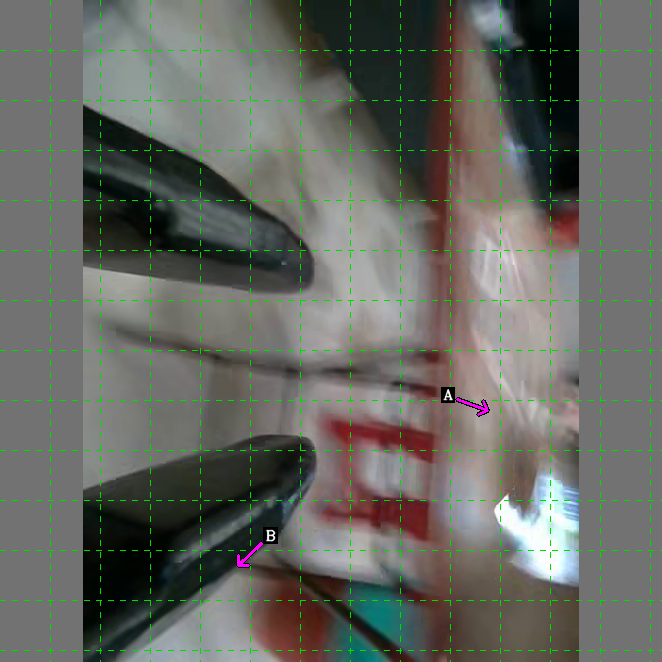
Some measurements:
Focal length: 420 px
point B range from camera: 2.6 inches
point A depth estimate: 13.5 inches
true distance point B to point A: 12.3 inches
